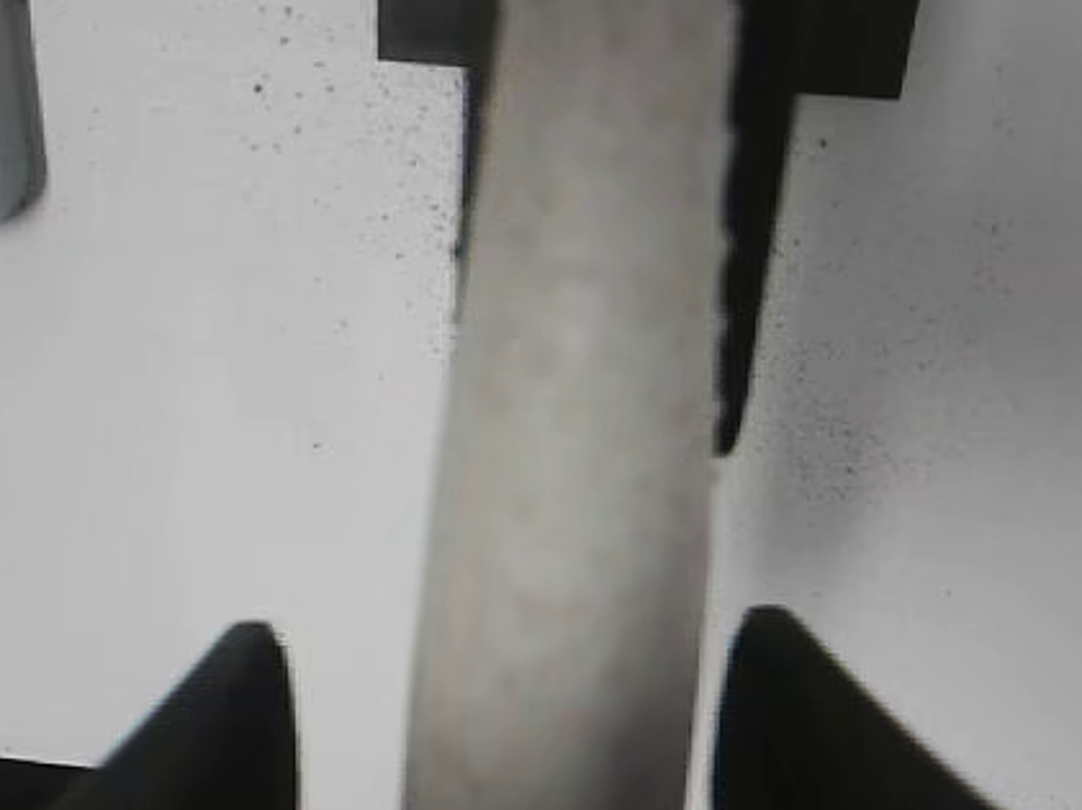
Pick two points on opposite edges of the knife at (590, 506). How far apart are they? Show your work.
Real span ≈ 1.5 cm
Edge pixels: (438, 491), (707, 519)
Span in the image = √((707 - 438)² + (519 - 491)²) = 270 px
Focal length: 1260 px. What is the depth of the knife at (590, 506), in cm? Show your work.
Depth = focal length × real span / span in the image = 1260 × 1.5 / 270 = 7.0 cm
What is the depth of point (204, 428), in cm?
23.0
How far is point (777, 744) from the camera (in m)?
0.100
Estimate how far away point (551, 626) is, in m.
0.068
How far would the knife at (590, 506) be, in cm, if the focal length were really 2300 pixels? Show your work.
Depth = focal length × real span / span in the image = 2300 × 1.5 / 270 = 12.8 cm
